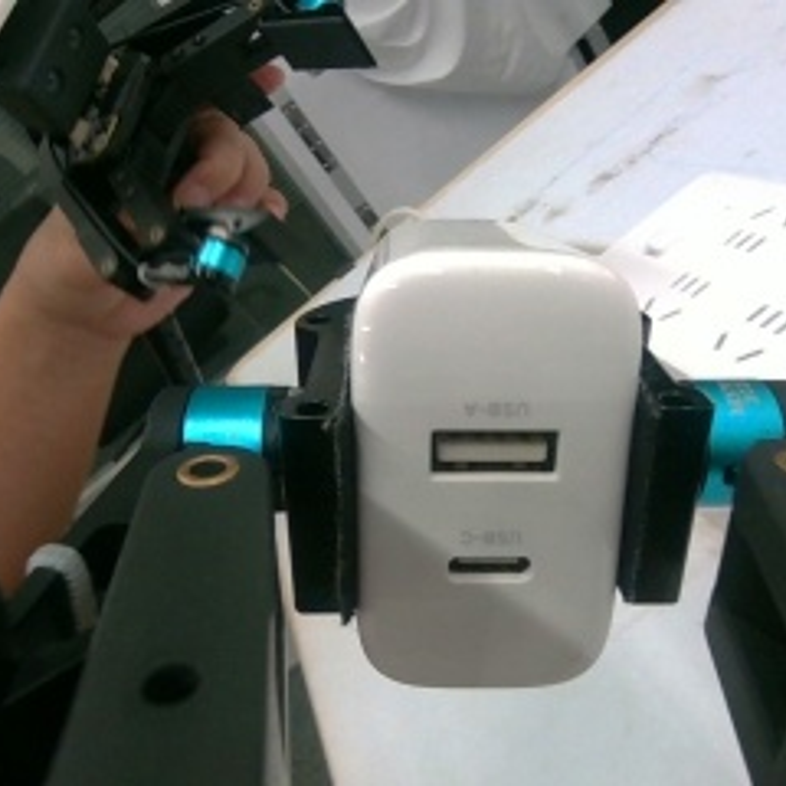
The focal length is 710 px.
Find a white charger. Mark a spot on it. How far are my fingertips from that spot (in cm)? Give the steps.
Where the fingertips would meet: pixel (464, 433), depth: about 11.2 cm
White charger: pixel (499, 342), depth: about 8.3 cm
Forward = object depth - fingertip depth = 8.3 - 11.2 = -2.9 cm
Right of the fingertips: about 0.2 cm
Down from the fingertips: about -1.2 cm
Total distance = sqrt(forward^2 + right^2 + down^2) = sqrt((-2.9)^2 + 0.2^2 + (-1.2)^2) = 3.1 cm
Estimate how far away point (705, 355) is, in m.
0.227
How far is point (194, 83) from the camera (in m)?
0.269
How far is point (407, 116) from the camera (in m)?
1.763
